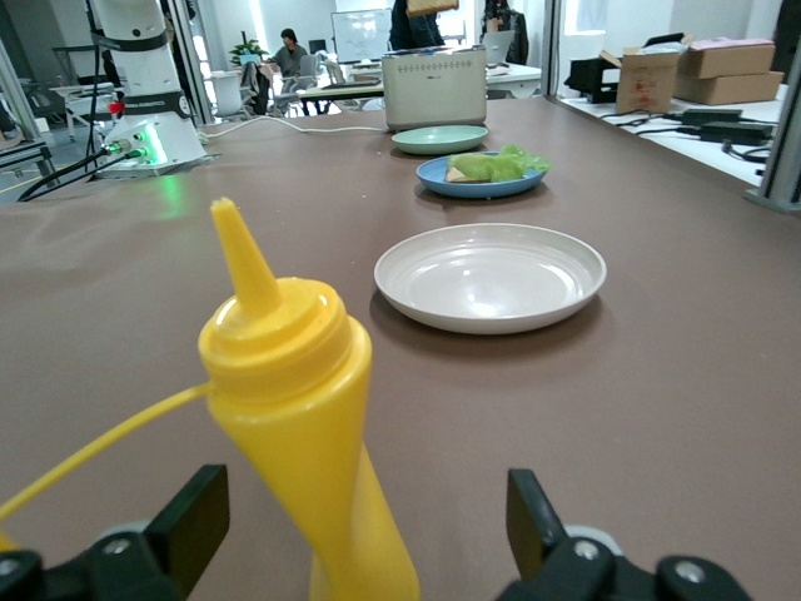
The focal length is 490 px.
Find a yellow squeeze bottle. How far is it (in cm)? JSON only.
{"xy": [288, 357], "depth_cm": 11.3}
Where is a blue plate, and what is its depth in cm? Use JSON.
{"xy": [484, 190], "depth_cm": 65.8}
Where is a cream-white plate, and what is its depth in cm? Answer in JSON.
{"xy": [482, 278], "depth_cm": 45.0}
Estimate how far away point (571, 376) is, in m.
0.33
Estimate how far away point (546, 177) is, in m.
0.76
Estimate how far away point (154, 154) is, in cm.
101.0
